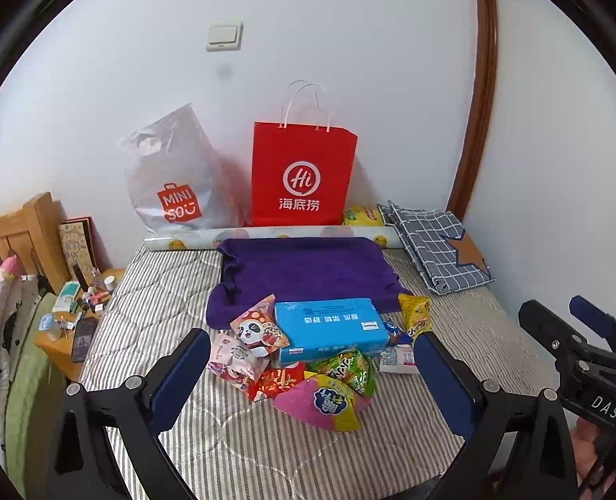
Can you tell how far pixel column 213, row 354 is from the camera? Roughly 274 millimetres
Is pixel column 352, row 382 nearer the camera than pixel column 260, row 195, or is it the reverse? Pixel column 352, row 382
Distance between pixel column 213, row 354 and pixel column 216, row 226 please Roughly 337 millimetres
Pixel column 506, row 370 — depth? Roughly 318 millimetres
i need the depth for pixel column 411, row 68 Roughly 529 millimetres
